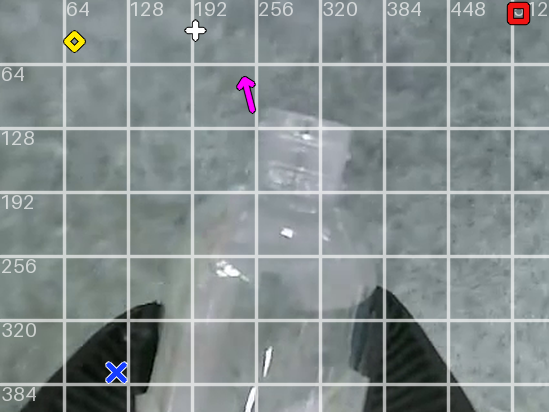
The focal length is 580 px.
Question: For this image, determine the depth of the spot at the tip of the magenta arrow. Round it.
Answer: I'd estimate 15cm.

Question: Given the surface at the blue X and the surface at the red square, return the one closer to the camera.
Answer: It looks like the surface at the blue X is nearer.

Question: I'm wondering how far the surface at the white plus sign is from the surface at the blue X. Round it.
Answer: About 9cm.

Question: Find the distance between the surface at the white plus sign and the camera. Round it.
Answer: It's 15cm away.

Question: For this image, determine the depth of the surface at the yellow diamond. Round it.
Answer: I'd estimate 14cm.

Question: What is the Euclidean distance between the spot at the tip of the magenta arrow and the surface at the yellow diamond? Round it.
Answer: Estimated: 4cm.

